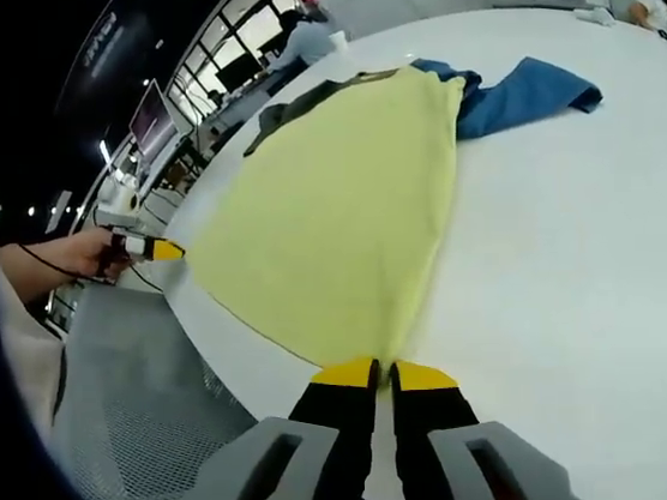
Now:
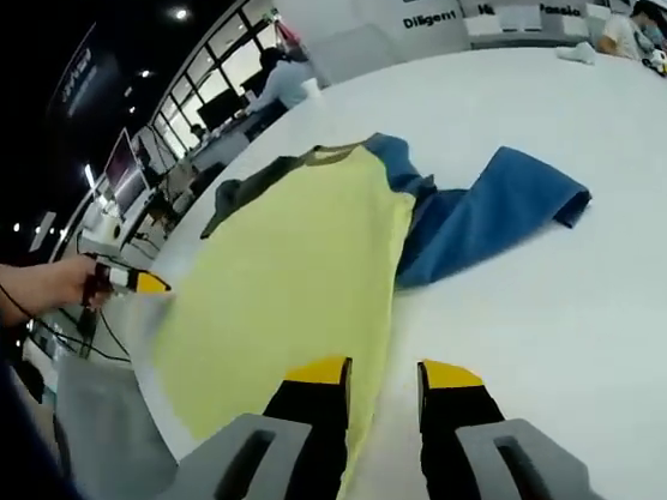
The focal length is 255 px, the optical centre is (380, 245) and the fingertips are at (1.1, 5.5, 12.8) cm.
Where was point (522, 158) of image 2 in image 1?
[545, 65]
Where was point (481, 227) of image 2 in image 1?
[517, 102]
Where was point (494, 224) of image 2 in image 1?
[527, 101]
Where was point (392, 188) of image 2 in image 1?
[444, 81]
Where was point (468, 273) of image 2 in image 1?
[508, 132]
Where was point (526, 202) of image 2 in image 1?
[549, 90]
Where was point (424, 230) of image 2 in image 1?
[472, 103]
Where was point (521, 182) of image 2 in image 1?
[545, 79]
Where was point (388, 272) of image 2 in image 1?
[448, 126]
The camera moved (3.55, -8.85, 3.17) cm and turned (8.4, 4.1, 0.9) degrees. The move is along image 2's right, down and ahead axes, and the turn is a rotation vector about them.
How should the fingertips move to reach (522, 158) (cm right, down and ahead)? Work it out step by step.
Match in image 1: (545, 65)
Lens distortion: too large to triangulate
Estimated depth ≈ 17.2 cm
Right of the camera ≈ 11.4 cm
Down from the camera ≈ -7.0 cm
Offset = (right, down, depth) - fingertips = (11.4, -7.0, 17.2) - (1.1, 5.5, 12.8) = (10.3, -12.5, 4.4) cm
Between the fingers? no
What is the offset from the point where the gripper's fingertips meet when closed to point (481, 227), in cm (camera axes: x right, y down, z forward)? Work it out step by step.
Match in image 1: (517, 102)
Lens distortion: too large to triangulate
Estimated depth ≈ 16.7 cm
Right of the camera ≈ 7.0 cm
Down from the camera ≈ -1.3 cm
Offset = (right, down, depth) - fingertips = (7.0, -1.3, 16.7) - (1.1, 5.5, 12.8) = (5.9, -6.8, 3.9) cm
Between the fingers? no
